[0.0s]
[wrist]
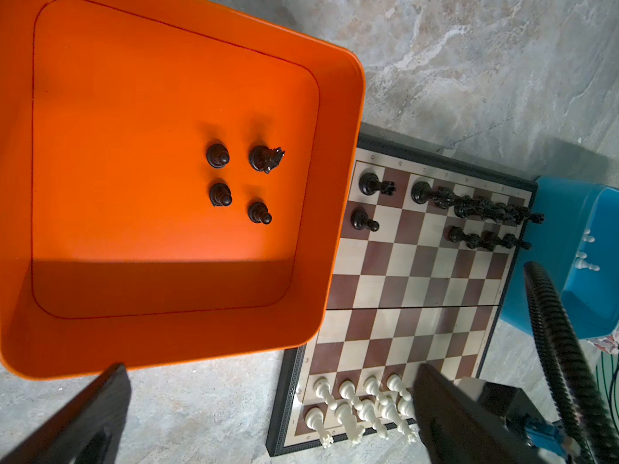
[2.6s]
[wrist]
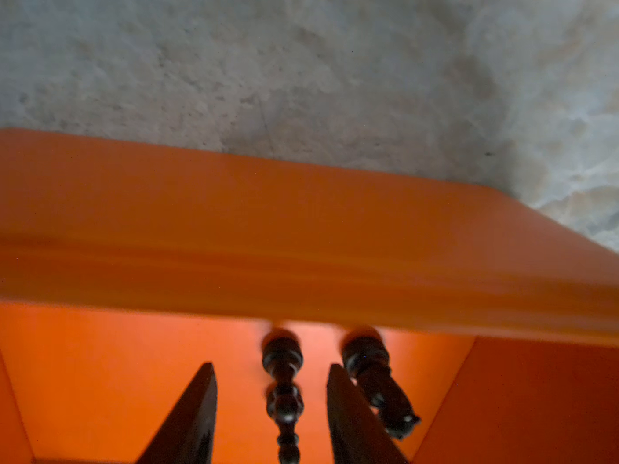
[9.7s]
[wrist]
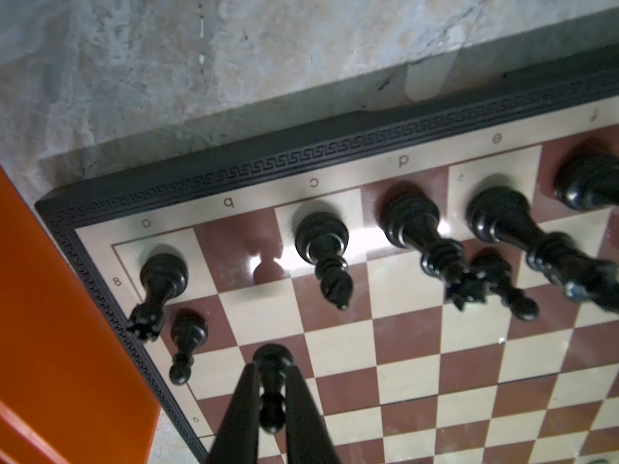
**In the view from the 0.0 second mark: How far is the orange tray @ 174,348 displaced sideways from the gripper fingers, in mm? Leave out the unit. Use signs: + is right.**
-57

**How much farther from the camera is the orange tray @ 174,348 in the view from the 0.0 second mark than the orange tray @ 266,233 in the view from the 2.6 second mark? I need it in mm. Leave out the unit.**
133

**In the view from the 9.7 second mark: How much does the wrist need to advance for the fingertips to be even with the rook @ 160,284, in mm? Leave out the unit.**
23

